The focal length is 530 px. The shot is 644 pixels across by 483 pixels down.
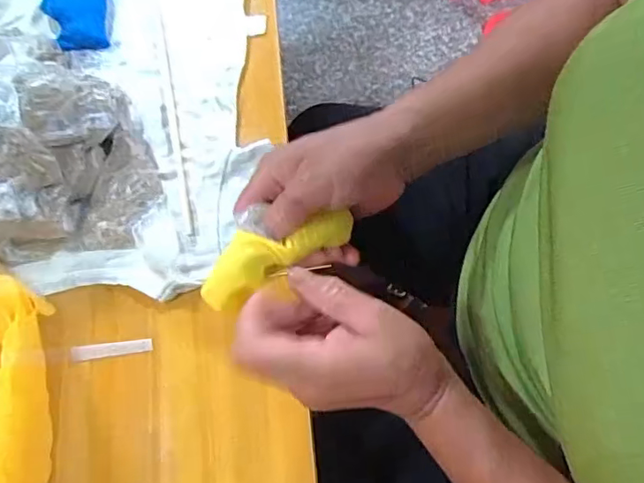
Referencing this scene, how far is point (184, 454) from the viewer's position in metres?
0.384

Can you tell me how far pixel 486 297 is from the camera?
36.9 centimetres

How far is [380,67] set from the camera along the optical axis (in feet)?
3.507

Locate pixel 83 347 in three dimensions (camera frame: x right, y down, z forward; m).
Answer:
(-0.176, 0.081, 0.412)

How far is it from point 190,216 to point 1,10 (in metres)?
0.275

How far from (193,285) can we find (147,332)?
49 mm

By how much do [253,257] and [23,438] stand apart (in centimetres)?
18.2

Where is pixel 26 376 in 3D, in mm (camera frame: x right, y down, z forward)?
(-186, 87, 354)

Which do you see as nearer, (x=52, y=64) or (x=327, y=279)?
(x=327, y=279)

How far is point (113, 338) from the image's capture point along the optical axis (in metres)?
0.415

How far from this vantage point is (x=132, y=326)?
41.5 cm

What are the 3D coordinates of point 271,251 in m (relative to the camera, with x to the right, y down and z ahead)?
(-0.029, 0.007, 0.323)

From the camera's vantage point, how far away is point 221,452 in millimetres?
370

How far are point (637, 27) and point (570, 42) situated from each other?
118 mm

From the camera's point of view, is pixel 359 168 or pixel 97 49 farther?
pixel 97 49

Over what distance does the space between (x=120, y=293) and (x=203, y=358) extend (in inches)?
3.29

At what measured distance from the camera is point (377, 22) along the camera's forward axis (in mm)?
1103

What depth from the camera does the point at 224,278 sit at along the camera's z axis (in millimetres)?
321

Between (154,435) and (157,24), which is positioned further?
(157,24)

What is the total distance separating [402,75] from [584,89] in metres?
0.860

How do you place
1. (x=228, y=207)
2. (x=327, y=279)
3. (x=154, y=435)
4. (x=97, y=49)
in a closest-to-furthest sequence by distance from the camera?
1. (x=327, y=279)
2. (x=154, y=435)
3. (x=228, y=207)
4. (x=97, y=49)

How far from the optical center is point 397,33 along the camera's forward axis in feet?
3.558

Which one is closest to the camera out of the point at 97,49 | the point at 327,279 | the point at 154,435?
the point at 327,279
